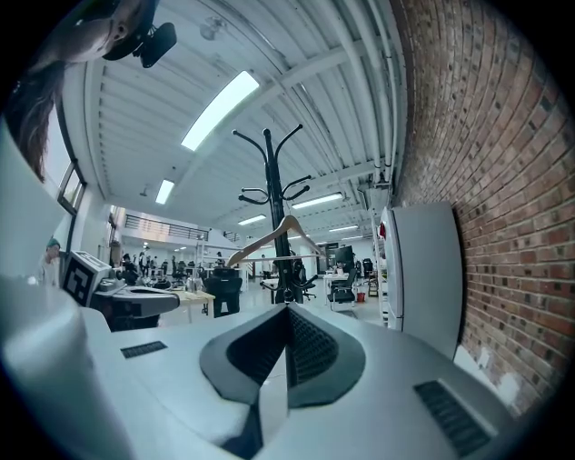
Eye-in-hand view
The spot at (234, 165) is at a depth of 229.3 centimeters.
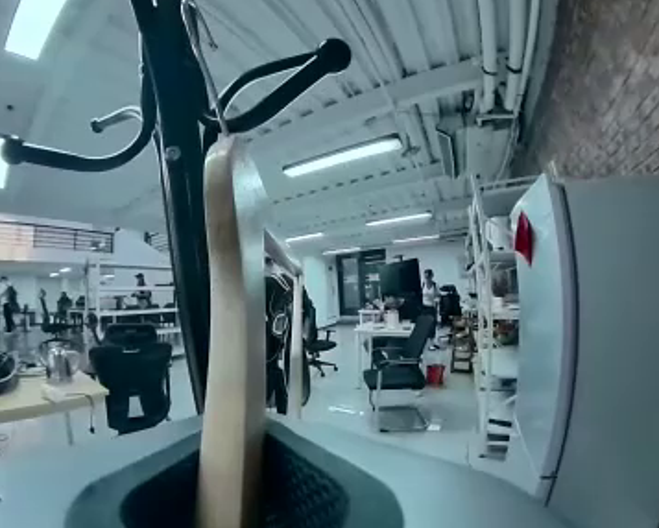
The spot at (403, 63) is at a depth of 200.4 centimeters.
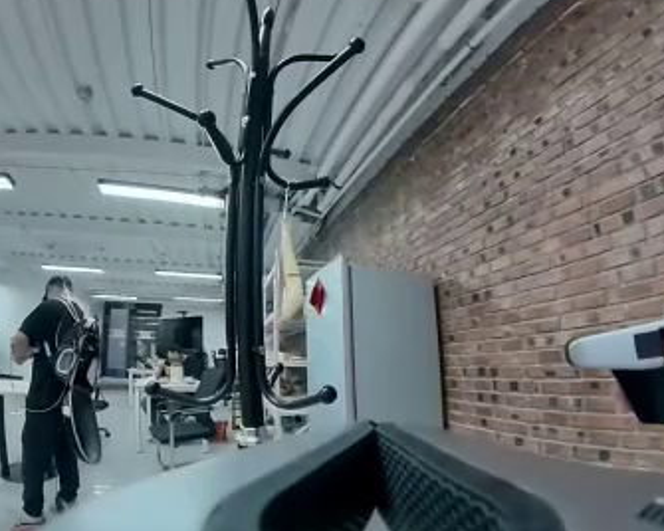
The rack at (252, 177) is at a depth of 44.3 centimeters.
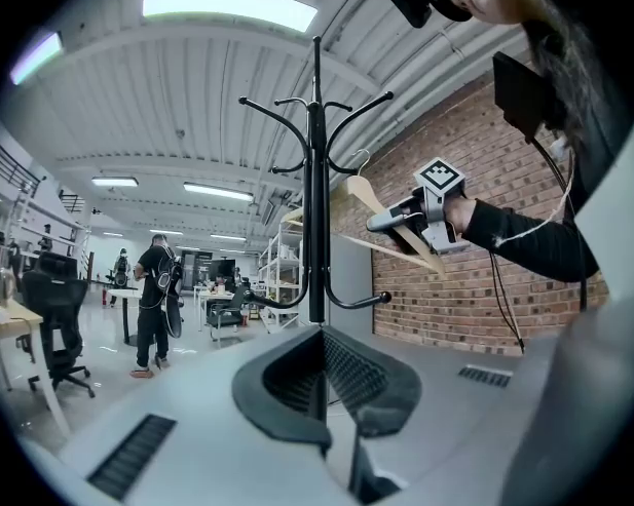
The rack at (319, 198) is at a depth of 31.7 centimeters.
